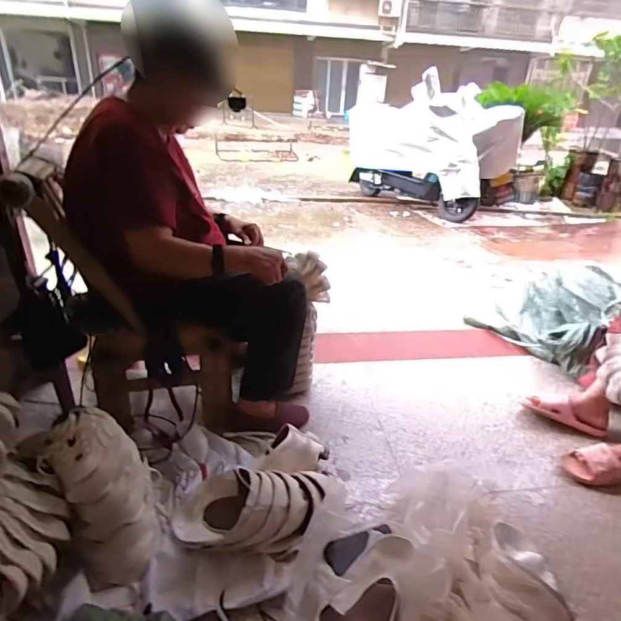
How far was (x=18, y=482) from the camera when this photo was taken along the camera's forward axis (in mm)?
793

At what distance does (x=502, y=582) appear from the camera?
0.748m

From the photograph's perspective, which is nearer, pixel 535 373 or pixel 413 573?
pixel 413 573

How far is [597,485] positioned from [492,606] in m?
0.568

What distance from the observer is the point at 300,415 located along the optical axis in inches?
49.39

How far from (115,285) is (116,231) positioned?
13.8 centimetres

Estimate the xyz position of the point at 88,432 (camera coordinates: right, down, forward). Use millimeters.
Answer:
(-442, 242, 852)

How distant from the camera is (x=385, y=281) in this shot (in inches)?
99.91

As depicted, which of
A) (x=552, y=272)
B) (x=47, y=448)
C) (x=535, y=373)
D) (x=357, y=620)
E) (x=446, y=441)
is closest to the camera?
(x=357, y=620)

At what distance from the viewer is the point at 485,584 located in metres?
0.766

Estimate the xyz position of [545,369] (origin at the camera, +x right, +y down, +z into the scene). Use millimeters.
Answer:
(844, 212, 1538)

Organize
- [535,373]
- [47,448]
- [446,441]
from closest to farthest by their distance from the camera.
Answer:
1. [47,448]
2. [446,441]
3. [535,373]

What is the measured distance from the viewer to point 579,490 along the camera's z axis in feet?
3.575

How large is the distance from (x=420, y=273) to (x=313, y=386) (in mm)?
1622

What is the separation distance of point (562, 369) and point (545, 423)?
1.087ft

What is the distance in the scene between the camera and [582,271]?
5.946ft

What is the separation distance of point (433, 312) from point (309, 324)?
93.6 centimetres

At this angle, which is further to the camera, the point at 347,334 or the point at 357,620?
the point at 347,334

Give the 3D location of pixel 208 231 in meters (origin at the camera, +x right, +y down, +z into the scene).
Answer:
(-0.269, -0.209, 1.134)

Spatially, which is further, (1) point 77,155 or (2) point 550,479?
(2) point 550,479

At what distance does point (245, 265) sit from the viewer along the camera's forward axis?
3.168 ft

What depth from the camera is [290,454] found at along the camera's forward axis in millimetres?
1039

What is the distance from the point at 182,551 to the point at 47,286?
0.701 m
